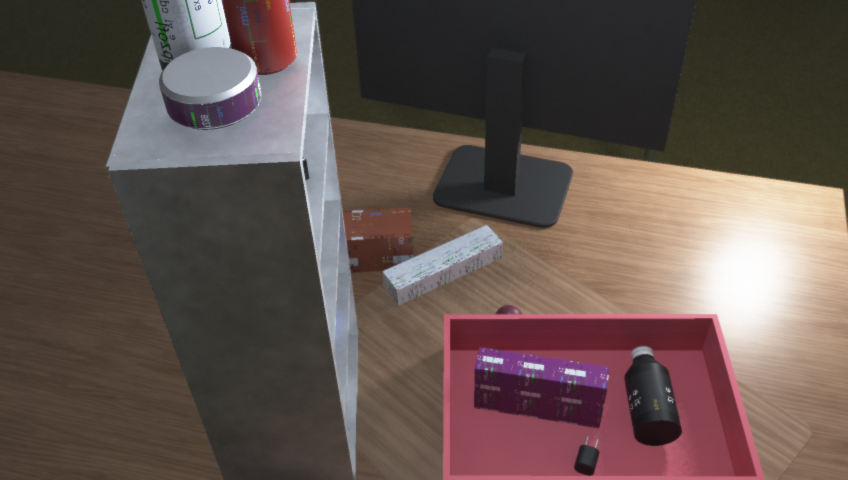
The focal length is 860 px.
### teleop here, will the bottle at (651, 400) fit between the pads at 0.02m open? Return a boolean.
False

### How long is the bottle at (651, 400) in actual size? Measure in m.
0.14m

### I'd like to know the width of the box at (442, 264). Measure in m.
0.06m

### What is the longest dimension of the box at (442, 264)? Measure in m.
0.20m

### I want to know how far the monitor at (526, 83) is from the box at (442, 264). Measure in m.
0.31m

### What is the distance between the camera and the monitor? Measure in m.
1.35m

